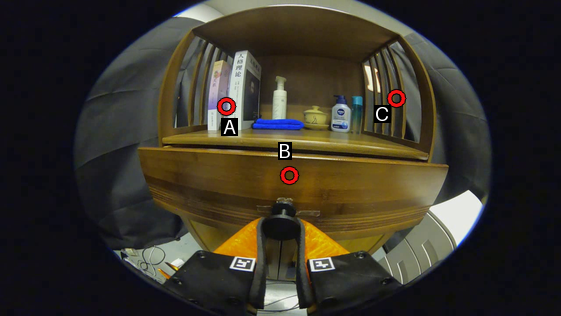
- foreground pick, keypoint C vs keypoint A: keypoint C
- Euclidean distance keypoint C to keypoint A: 464 millimetres
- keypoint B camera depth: 143 millimetres
